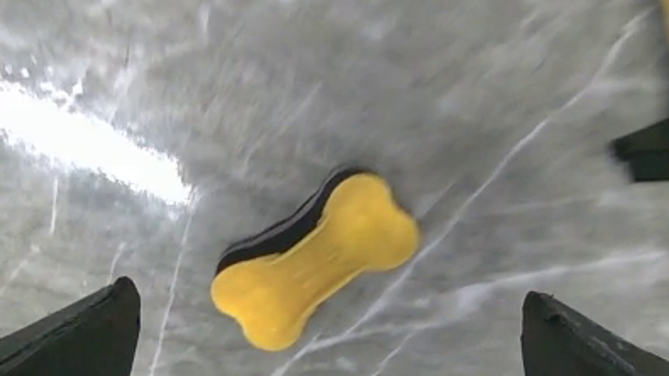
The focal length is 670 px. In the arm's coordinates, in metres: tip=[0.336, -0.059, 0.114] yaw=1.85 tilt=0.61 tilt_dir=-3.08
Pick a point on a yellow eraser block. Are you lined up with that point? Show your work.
Yellow eraser block: pixel (273, 292)
Spot straight below the gripper: (301, 195)
Gap right in the image: about -0.011 m
Gap up in the image: about -0.030 m
Image right, in the arm's axes = (cos(yaw), sin(yaw)) = (cos(1.85), sin(1.85)) = (-0.276, 0.961)
Image up, in the arm's axes = (-sin(yaw), cos(yaw)) = (-0.961, -0.276)
Move = gap right * image right + gap up * image up = -0.011 * (-0.276, 0.961) + (-0.030) * (-0.961, -0.276) = (0.032, -0.002) m
Goal = tip + move = (0.336, -0.059) + (0.032, -0.002) = (0.368, -0.061) m
Length of the move = sqrt(0.032^2 + (-0.002)^2) = 0.032 m
Lined up (within 0.02 m)? 0.032 >= 0.02, so no
